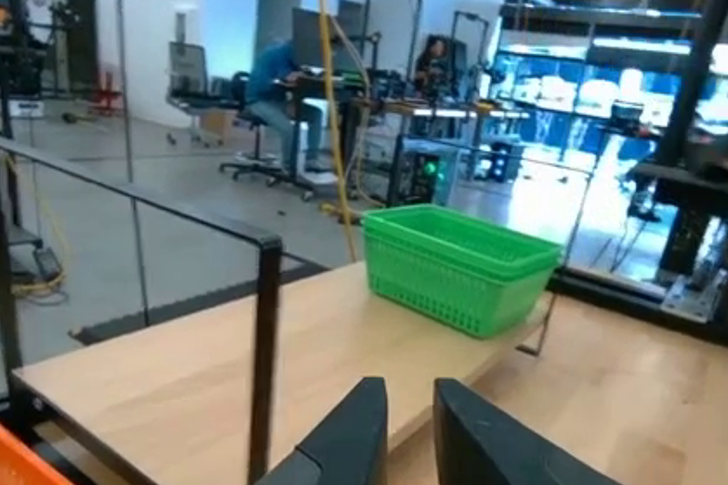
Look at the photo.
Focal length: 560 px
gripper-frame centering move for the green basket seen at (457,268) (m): 0.070 to the right, 0.074 down
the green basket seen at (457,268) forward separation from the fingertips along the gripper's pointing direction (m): 0.351
